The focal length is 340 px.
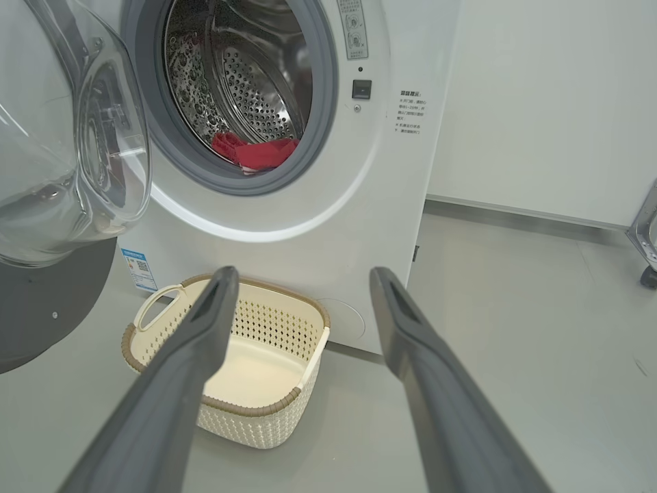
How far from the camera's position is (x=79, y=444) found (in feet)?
1.45

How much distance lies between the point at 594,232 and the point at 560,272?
294 mm

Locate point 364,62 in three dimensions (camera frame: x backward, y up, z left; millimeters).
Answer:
(-389, 201, -37)

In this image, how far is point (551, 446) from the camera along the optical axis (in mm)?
519

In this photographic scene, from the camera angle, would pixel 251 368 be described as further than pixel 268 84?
No

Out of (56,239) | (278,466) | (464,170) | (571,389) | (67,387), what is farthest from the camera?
(464,170)

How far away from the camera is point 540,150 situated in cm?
91.5

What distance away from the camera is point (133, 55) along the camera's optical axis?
0.44m

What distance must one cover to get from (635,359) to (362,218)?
640 millimetres

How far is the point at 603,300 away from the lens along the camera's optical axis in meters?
0.82

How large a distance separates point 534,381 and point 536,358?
61mm

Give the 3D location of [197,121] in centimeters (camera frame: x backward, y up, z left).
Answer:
(-58.6, 22.1, 23.2)

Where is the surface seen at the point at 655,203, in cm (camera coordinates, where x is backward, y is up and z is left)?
(-90.4, 10.5, -80.8)

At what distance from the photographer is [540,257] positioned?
95.9 cm

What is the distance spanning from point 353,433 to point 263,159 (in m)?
0.45

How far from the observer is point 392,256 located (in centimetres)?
49.0

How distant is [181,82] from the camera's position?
57.3cm

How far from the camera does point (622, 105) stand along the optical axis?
0.82 metres

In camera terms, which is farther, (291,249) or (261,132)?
(261,132)

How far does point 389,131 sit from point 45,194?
0.34 meters

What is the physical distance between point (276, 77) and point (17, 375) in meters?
0.78

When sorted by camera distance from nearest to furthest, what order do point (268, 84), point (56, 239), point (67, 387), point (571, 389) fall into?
point (56, 239)
point (67, 387)
point (571, 389)
point (268, 84)
